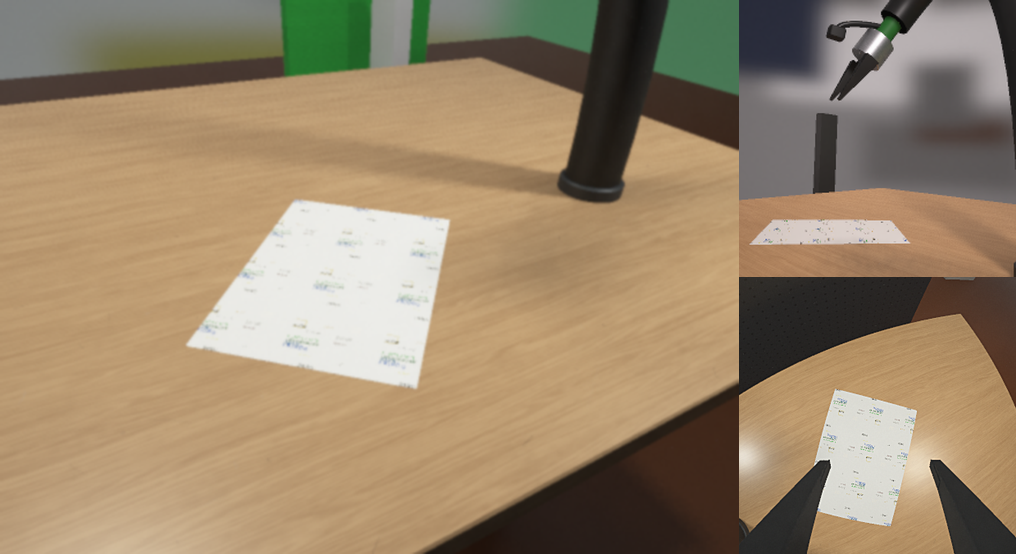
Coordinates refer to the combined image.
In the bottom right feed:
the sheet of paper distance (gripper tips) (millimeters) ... 289
